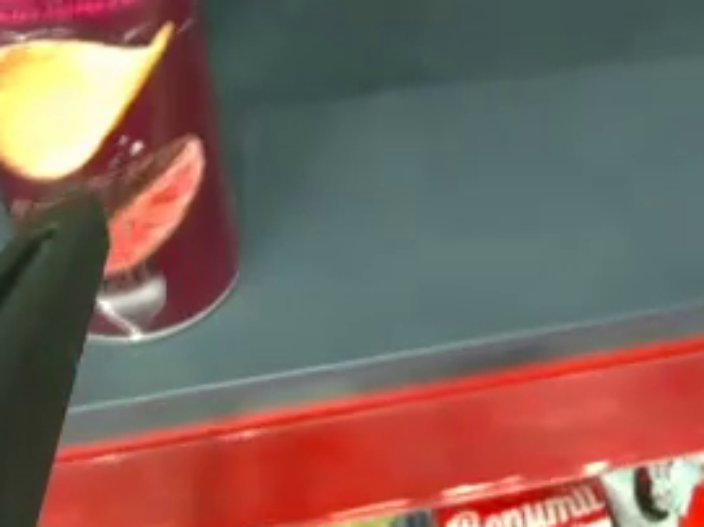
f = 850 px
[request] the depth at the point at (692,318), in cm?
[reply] ~25.8cm.
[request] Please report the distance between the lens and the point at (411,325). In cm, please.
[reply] ~25.8cm.
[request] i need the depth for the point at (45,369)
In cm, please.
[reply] ~10.5cm.
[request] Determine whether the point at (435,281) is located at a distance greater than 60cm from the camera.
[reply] No.
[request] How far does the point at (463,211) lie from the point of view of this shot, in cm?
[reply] ~29.8cm.
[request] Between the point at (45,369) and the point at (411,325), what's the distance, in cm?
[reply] ~16.3cm.
